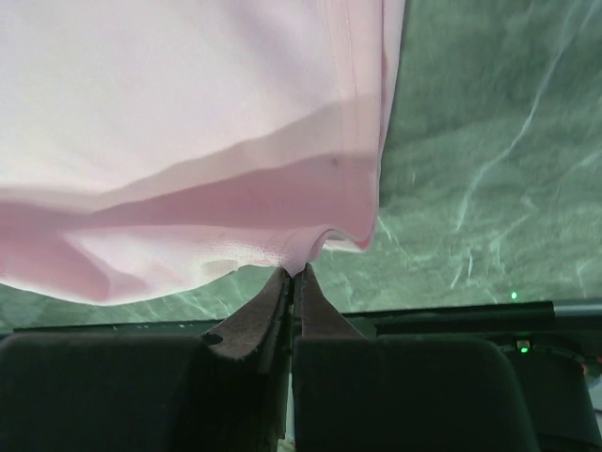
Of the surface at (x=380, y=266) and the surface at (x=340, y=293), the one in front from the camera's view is the surface at (x=380, y=266).
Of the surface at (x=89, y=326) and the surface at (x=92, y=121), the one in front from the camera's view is the surface at (x=92, y=121).
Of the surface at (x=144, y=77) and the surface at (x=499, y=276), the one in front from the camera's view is the surface at (x=144, y=77).
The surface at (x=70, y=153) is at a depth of 19 cm.
